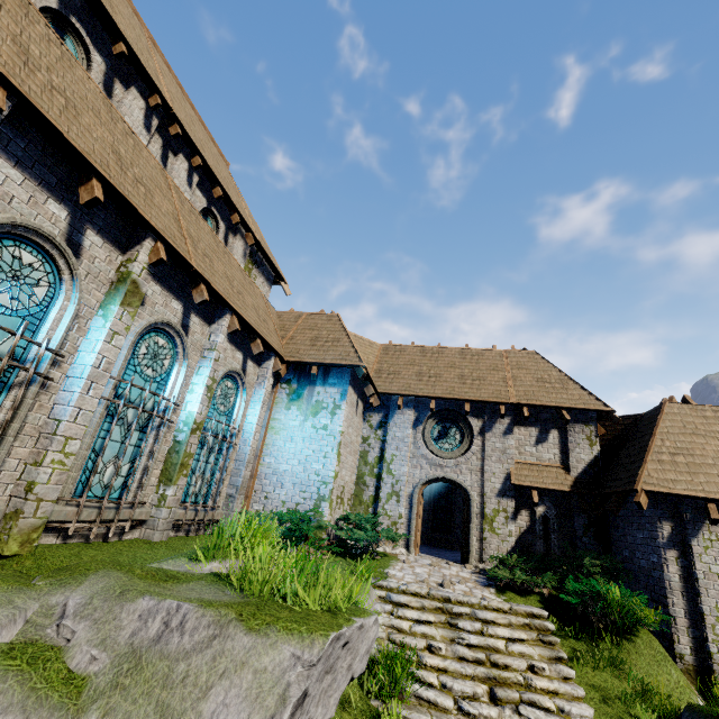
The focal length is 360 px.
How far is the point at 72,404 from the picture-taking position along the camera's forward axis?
596 centimetres

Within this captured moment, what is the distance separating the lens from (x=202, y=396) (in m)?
9.09

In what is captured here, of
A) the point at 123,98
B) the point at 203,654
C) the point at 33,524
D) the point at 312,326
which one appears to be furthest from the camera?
the point at 312,326

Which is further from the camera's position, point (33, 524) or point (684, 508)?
point (684, 508)

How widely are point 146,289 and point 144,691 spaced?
6.43 metres

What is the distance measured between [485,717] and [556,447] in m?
9.11

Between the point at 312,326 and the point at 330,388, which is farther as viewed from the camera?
the point at 312,326

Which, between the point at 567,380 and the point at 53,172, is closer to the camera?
the point at 53,172

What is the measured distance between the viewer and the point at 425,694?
272 inches

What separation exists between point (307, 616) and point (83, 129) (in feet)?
27.4

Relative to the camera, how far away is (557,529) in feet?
40.7

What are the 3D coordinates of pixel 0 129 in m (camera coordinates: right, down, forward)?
(-5.14, -3.29, 5.15)

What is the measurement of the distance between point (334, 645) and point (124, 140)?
1020cm

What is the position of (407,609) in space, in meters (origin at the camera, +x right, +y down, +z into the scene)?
(1.19, 6.22, 8.95)

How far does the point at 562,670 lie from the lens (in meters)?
7.68

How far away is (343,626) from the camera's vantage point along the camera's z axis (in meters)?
3.85

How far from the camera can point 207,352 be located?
9539mm

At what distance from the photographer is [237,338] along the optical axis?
11.2 m

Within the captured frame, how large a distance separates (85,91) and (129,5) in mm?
10376

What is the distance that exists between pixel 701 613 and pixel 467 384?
353 inches

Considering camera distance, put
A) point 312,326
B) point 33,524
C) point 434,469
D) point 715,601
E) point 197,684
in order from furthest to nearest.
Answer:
point 312,326, point 434,469, point 715,601, point 33,524, point 197,684

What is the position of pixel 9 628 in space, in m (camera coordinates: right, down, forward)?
(-3.24, 2.49, 3.33)

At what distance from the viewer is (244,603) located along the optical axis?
161 inches
